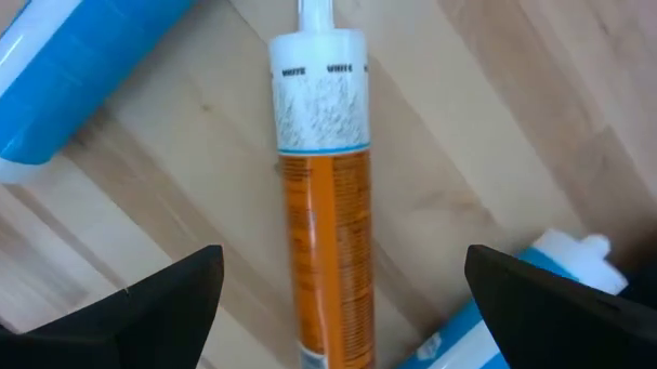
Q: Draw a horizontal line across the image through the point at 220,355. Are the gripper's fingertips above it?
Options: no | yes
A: yes
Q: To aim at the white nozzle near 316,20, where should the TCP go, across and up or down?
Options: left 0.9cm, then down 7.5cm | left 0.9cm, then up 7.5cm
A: left 0.9cm, then up 7.5cm
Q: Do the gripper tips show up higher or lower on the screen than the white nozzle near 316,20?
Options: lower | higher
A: lower
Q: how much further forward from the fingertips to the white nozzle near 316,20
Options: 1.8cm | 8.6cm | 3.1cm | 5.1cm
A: 8.6cm
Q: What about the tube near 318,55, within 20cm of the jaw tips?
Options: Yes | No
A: Yes
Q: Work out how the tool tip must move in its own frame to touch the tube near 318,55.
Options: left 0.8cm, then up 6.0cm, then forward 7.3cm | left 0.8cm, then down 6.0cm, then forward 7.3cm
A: left 0.8cm, then up 6.0cm, then forward 7.3cm
